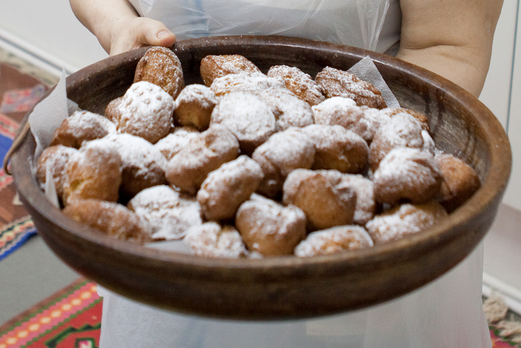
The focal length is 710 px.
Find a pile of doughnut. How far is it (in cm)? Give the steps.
Location: (252, 162)
Edge pixels: (43, 153), (474, 172)
Size in the image = √((474 − 43)² + (172 − 153)²) = 431 px
Physical size ≈ 39.2 cm
Depth = focal length × physical size / size in the image = 710 × 39.2 / 431 = 64.6 cm
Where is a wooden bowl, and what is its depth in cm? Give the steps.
Location: (285, 273)
Edge pixels: (37, 225), (507, 178)
Size in the image = √((507 − 37)² + (225 − 178)²) = 472 px
Physical size ≈ 36.7 cm
Depth = focal length × physical size / size in the image = 710 × 36.7 / 472 = 55.2 cm
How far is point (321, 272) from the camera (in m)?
0.520
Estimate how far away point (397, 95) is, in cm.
81.7
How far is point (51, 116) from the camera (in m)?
0.711
